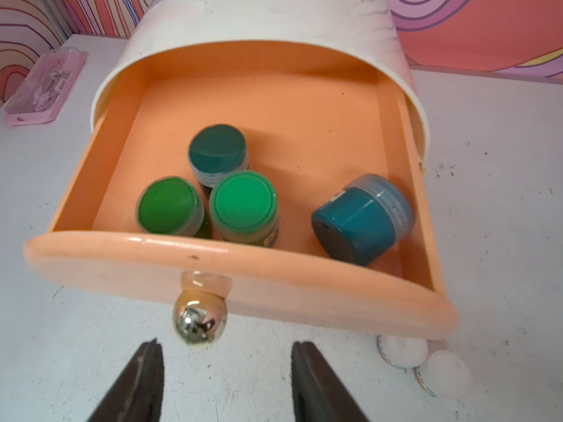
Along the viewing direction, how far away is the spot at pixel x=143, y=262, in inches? About 3.5 inches.
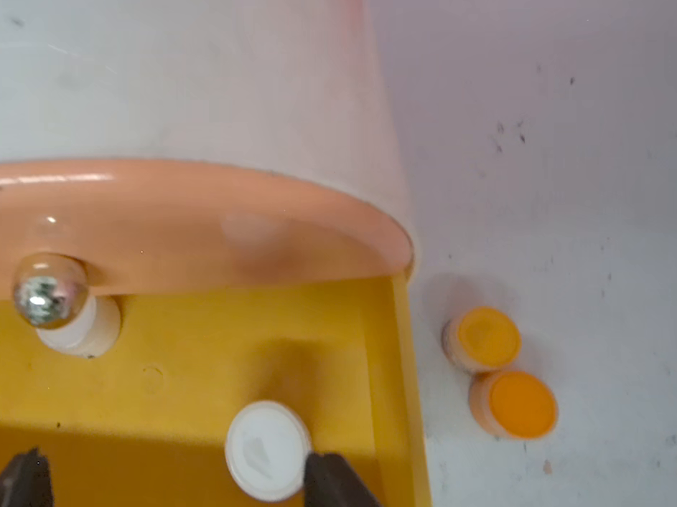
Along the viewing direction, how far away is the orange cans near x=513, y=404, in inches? About 12.0 inches.
